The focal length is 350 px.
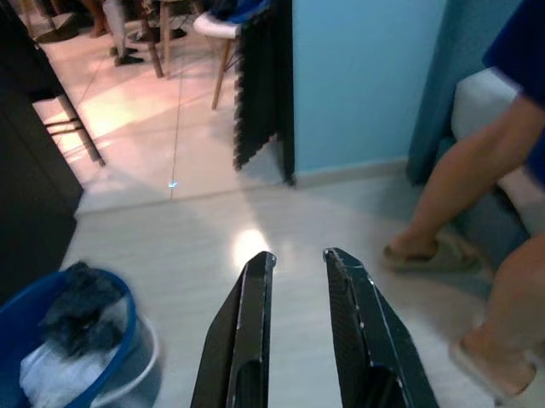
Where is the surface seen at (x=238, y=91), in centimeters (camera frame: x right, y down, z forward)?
(-10.1, -32.8, 100.3)

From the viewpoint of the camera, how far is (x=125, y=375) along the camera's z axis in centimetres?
62.3

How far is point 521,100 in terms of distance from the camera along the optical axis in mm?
564

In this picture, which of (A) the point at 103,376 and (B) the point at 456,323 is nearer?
(A) the point at 103,376

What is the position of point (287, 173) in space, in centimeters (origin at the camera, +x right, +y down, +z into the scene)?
(4.4, -10.1, 114.6)

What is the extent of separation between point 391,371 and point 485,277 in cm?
103.8

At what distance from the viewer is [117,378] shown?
23.90 inches

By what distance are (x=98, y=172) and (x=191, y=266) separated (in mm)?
546

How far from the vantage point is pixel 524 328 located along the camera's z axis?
60.1 cm

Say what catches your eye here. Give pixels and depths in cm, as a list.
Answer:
- blue bin (52,340): 68.3 cm

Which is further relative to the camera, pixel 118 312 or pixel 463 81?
pixel 463 81

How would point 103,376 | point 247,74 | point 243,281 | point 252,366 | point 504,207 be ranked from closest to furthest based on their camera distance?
point 252,366 < point 243,281 < point 103,376 < point 504,207 < point 247,74

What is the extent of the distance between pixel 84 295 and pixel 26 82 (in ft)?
2.274

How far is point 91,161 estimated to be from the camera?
1260 millimetres

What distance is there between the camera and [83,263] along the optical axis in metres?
0.655

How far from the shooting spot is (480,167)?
66.6cm

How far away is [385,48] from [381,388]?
971 millimetres

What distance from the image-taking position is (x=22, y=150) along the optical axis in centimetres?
87.6
